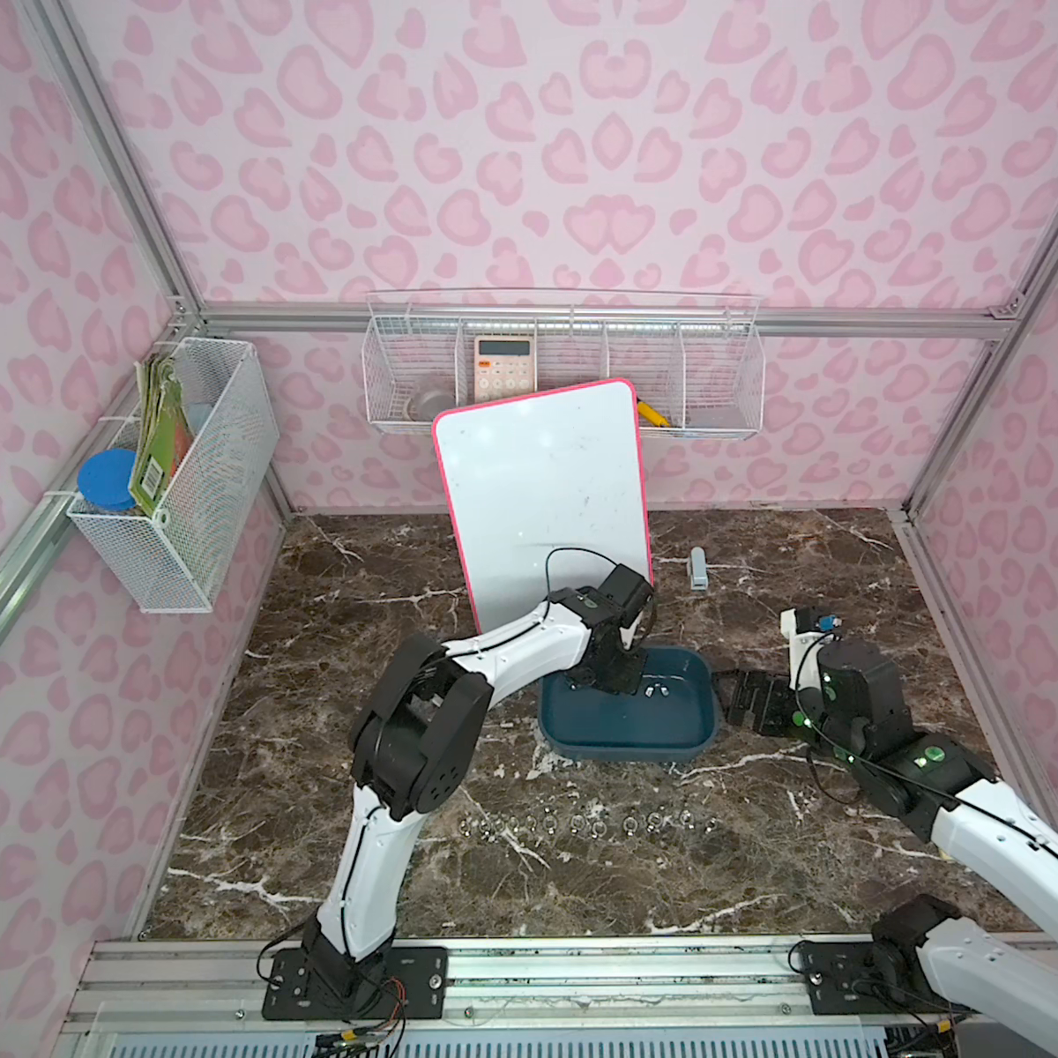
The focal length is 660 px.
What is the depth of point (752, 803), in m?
0.882
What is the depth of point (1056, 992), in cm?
52.9
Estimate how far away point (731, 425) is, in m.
1.016
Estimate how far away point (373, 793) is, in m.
0.573
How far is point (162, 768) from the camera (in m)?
0.919
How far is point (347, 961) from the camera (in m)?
0.630
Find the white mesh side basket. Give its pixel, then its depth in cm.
(178, 558), 74.2 cm
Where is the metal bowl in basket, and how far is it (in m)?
(421, 406), 0.947 m
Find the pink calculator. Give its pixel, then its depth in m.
(503, 365), 0.961 m
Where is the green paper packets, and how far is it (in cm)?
(174, 444), 74.7 cm
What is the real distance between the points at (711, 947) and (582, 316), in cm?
84.6
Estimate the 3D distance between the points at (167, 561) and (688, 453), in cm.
82.3
